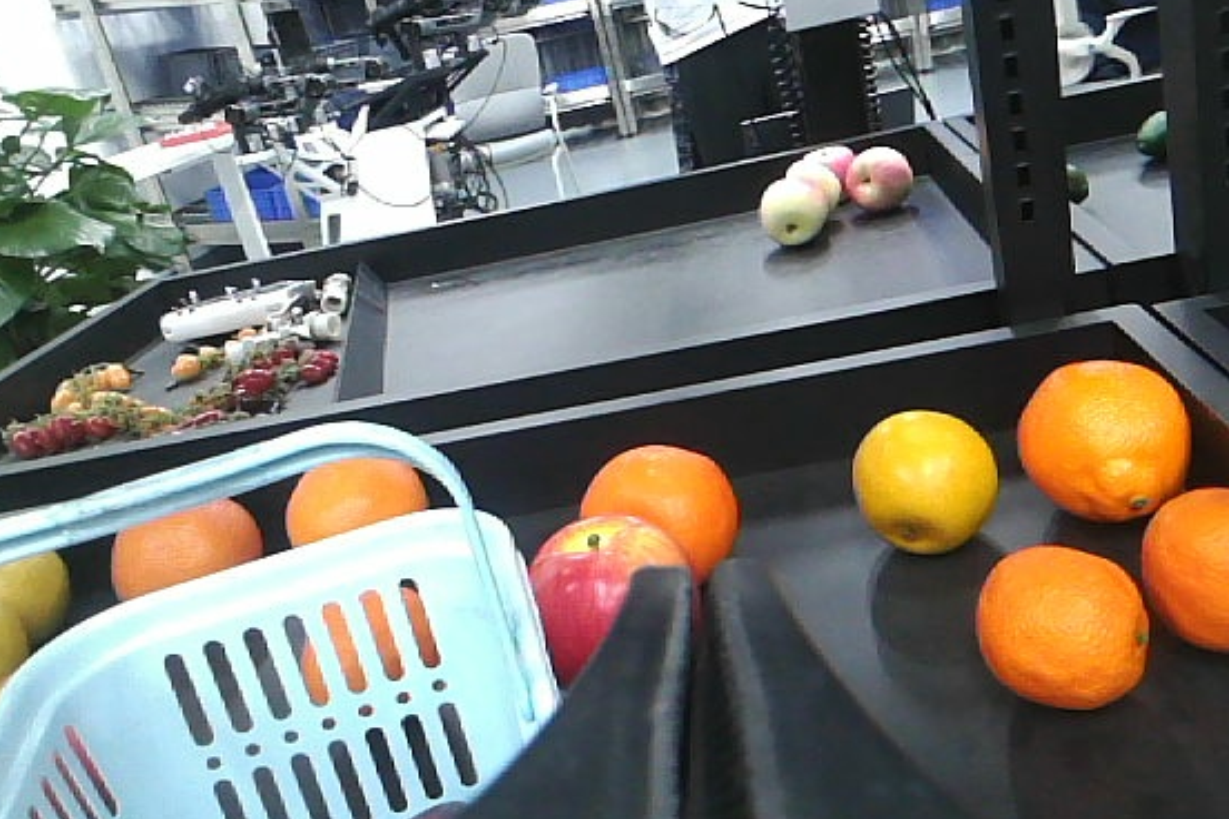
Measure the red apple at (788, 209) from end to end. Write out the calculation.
Physical size ≈ 8.0 cm
Edge pixels: (762, 196), (822, 226)
Size in pixels = √((822 - 762)² + (226 - 196)²) = 67 px
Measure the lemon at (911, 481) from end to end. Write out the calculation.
Physical size ≈ 8.1 cm
Edge pixels: (853, 481), (998, 481)
Size in pixels = 998 - 853 = 145 px
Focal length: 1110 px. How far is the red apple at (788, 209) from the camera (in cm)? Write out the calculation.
Depth = focal length × physical size / size in pixels = 1110 × 8.0 / 67 = 132.5 cm
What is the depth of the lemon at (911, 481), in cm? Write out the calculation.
Depth = focal length × physical size / size in pixels = 1110 × 8.1 / 145 = 62.0 cm
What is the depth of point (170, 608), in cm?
46.3
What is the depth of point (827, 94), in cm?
208.4
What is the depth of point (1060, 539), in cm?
64.2
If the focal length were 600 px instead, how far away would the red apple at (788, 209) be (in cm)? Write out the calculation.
Depth = focal length × physical size / size in pixels = 600 × 8.0 / 67 = 71.6 cm
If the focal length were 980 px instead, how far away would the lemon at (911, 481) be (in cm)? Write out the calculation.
Depth = focal length × physical size / size in pixels = 980 × 8.1 / 145 = 54.7 cm
